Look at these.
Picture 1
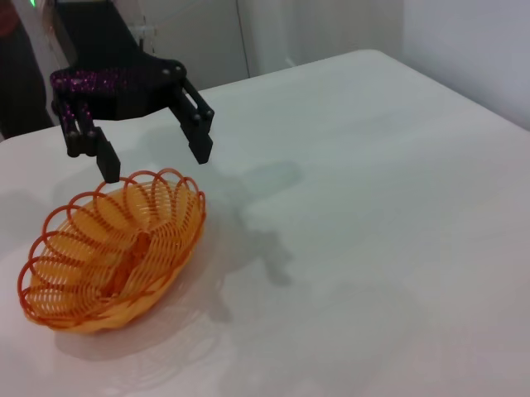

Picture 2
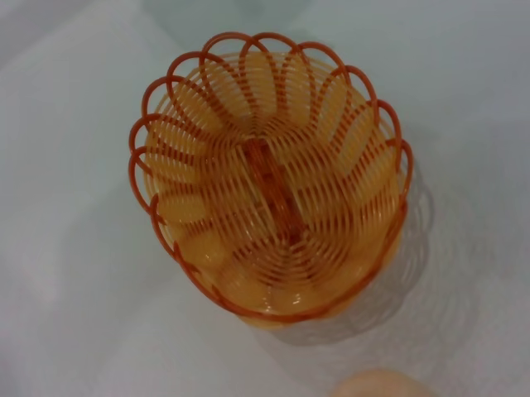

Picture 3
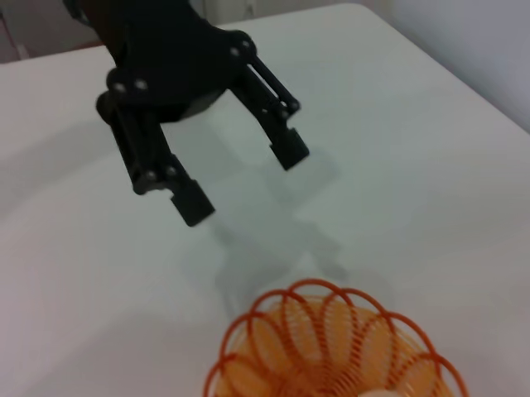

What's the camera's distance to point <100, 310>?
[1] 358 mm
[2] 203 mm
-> 1
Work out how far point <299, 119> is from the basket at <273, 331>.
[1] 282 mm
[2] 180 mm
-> 1
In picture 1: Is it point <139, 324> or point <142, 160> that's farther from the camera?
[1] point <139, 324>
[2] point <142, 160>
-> 2
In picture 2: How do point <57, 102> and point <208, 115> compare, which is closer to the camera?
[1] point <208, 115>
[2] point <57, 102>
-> 1
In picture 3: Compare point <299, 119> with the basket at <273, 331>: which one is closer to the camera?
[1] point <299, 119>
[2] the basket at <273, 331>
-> 2
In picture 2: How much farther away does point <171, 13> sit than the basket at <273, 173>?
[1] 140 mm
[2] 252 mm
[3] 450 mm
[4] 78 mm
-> 1
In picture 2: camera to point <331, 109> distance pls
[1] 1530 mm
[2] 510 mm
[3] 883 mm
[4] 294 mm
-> 4
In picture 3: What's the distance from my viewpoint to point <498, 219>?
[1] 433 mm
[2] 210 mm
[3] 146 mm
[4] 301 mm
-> 1
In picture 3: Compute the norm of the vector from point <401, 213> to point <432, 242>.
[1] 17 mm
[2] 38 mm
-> 2
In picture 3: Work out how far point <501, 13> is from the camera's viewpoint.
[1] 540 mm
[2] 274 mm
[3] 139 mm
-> 1
